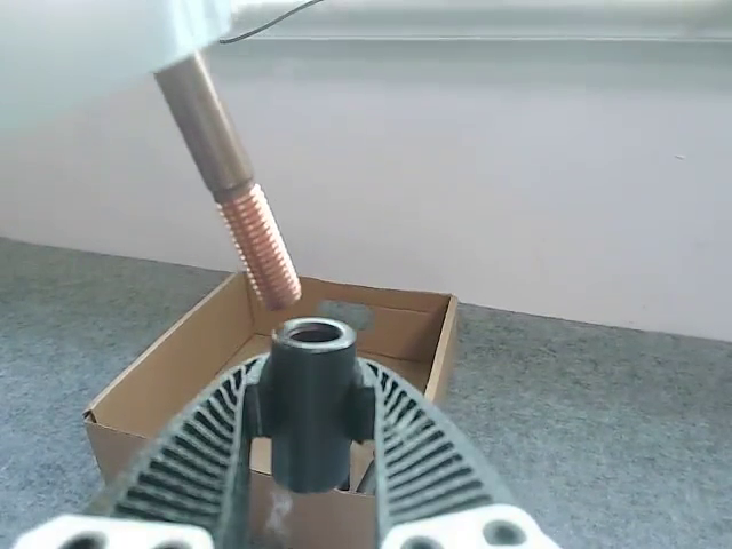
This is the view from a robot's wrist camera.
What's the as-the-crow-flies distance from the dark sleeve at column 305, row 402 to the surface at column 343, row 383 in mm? That's roughly 9 mm.
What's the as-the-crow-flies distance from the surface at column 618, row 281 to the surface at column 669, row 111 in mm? That's roughly 148 mm.
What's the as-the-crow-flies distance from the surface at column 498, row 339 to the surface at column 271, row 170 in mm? That's roughly 278 mm.
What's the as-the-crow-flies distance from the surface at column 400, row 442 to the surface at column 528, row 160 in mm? That's roughly 383 mm.
